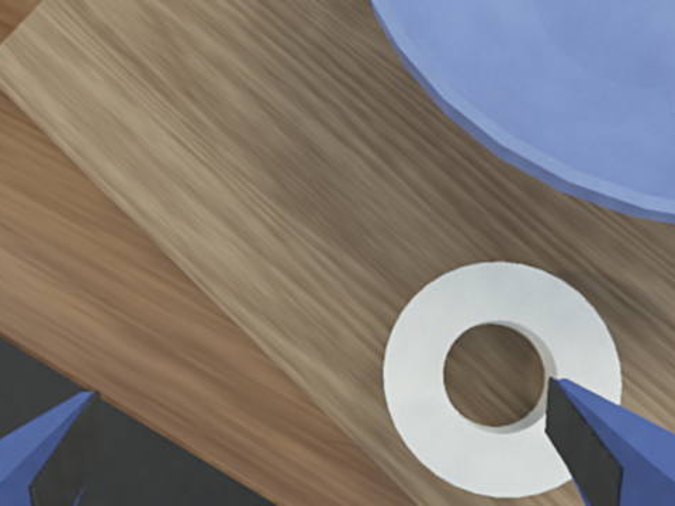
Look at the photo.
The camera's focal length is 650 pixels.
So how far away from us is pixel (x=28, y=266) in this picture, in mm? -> Depth: 230 mm.
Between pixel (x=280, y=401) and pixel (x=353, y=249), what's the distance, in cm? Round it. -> Somewhere around 6 cm.
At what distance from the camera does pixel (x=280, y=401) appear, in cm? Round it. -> Around 21 cm.
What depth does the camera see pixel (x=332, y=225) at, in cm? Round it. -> It's about 22 cm away.
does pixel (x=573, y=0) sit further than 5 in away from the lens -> yes
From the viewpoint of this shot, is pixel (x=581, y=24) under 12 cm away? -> no
